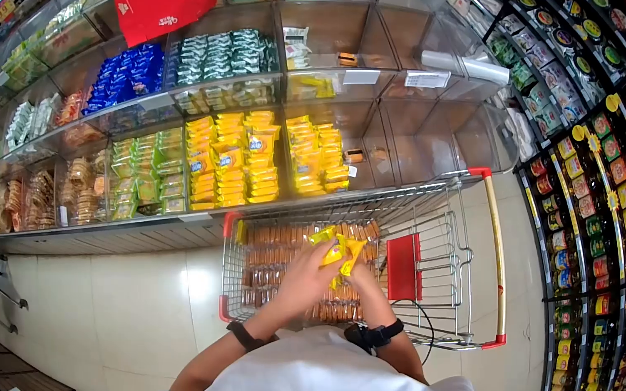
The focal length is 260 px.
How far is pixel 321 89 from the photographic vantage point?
0.715m

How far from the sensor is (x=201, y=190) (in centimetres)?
66.9

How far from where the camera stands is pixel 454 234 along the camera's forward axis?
0.624 meters

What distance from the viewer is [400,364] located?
0.346m

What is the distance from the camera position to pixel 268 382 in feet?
0.692

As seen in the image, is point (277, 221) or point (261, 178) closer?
point (261, 178)

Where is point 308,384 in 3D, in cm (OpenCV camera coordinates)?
(-0.3, 20.2, 21.9)

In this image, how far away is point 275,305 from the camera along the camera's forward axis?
1.203 ft

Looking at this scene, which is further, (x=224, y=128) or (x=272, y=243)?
(x=272, y=243)

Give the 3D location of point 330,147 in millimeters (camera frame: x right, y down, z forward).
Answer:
(57, -153, 805)

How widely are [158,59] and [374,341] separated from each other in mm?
901

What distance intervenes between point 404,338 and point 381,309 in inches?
2.88

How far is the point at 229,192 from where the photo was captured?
26.58 inches

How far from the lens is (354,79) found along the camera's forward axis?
61.0 cm

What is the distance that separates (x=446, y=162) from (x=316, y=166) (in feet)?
1.603

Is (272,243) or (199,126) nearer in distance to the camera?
(199,126)

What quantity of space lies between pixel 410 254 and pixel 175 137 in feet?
2.689

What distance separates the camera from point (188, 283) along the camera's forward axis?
125.8 centimetres

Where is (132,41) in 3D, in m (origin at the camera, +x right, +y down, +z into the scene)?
(-0.523, -0.453, 0.506)

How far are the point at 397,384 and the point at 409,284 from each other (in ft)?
1.936

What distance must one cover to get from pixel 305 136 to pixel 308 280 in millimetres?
483
